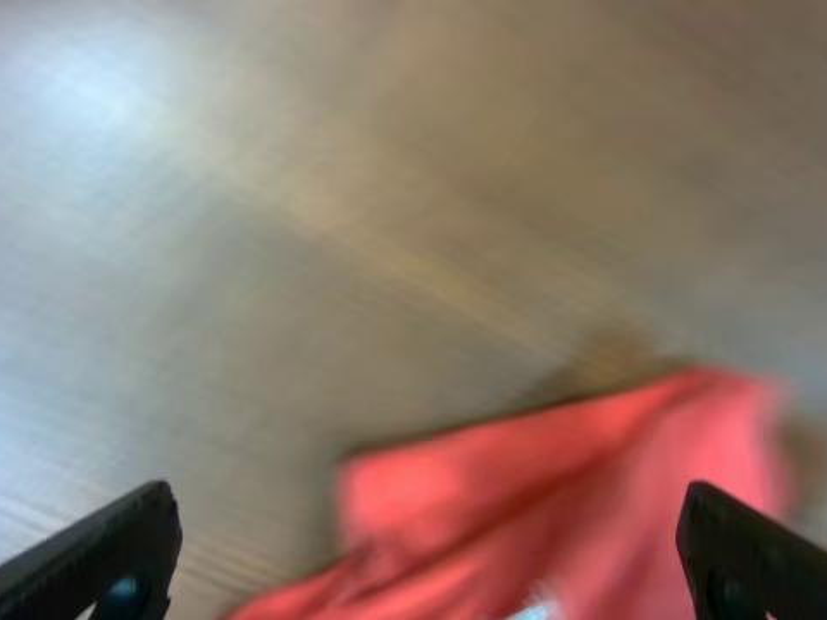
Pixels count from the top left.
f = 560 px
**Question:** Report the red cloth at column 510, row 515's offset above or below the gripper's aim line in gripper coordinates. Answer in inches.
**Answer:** The gripper should go 4.4 inches down.

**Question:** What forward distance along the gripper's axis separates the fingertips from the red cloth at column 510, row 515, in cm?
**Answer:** 10.5 centimeters along the approach axis.

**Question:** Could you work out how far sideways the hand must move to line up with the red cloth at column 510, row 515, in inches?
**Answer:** 1.3 inches right.

